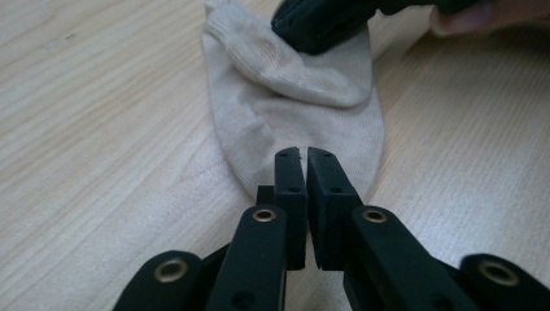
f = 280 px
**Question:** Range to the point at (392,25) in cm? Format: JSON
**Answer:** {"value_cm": 16.2}

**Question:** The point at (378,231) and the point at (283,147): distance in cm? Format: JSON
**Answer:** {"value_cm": 5.1}

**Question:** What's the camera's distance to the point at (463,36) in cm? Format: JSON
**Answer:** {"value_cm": 16.0}

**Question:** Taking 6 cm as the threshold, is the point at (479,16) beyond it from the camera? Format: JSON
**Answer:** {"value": true}

